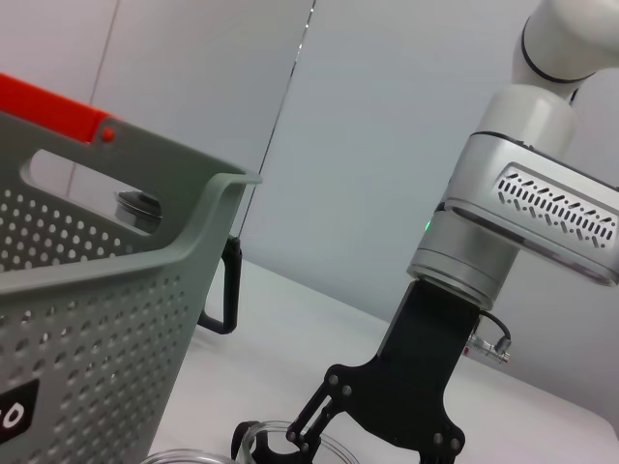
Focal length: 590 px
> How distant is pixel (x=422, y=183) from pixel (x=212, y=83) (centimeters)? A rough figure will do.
34 cm
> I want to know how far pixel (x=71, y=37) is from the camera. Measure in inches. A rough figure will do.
20 in
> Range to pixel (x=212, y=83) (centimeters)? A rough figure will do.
72 cm
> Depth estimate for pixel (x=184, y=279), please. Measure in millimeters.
287 mm
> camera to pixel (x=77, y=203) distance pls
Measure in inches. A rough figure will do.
16 in
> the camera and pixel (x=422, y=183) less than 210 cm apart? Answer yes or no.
yes
